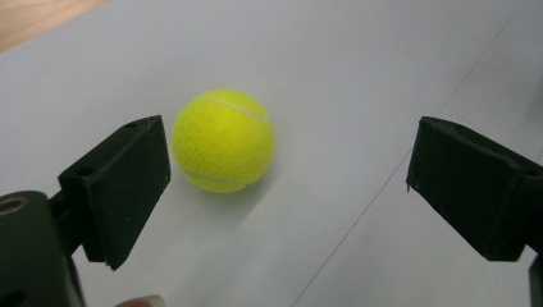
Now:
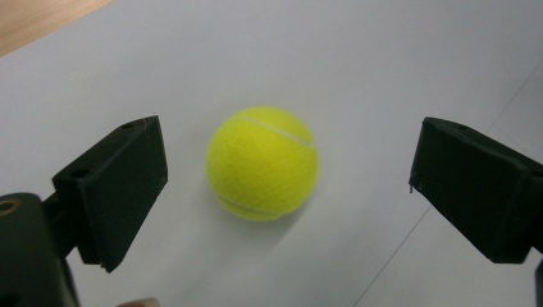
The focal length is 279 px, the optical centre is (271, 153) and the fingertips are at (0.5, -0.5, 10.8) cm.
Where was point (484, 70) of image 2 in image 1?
[436, 57]
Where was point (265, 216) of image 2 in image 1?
[227, 186]
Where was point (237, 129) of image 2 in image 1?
[197, 105]
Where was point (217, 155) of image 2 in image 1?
[179, 129]
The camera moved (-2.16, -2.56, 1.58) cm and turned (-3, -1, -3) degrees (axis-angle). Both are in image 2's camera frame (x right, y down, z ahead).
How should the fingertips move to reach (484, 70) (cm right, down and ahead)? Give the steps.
Match in image 1: (436, 57)
Lens distortion: small
Without the rotation = (436, 57) rotated by (3, 1, 3) degrees = (451, 48)
Parallax in x = 451 - 484 = -33 px
Pixels from centre = 451 - 271 = 180 px
Depth = (focal length × move right - pixels from centre × move ahead) / parallax = (279 × (-2.16) - 180 × 1.58) / (-33) = (-602.64 - 284.4) / (-33) = -887.04 / (-33) = 26.9 cm
Right of the camera ≈ 20.8 cm
Down from the camera ≈ -8.1 cm
From the fingertips = (right, down, depth) - fingertips = (20.8, -8.1, 26.9) - (0.5, -0.5, 10.8) = (20.3, -7.6, 16.1) cm
Between the fingers? no
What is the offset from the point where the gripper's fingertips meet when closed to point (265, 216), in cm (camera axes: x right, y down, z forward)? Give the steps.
Match in image 1: (227, 186)
Lens distortion: small
Without the rotation = (227, 186) rotated by (3, 1, 3) degrees = (231, 169)
Parallax in y = 169 - 216 = -47 px
Pixels from centre = 169 - 153 = 16 px
Depth = (focal length × move down - pixels from centre × move ahead) / parallax = (279 × (-2.56) - 16 × 1.58) / (-47) = (-714.24 - 25.28) / (-47) = -739.52 / (-47) = 15.7 cm
Right of the camera = (x - centre x) × depth / focal length = (265 - 271) × 15.7 / 279 = -0.3 cm
Down from the camera = (y - centre y) × depth / focal length = (216 - 153) × 15.7 / 279 = 3.5 cm
From the fingertips = (right, down, depth) - fingertips = (-0.3, 3.5, 15.7) - (0.5, -0.5, 10.8) = (-0.8, 4.0, 4.9) cm
Between the fingers? no
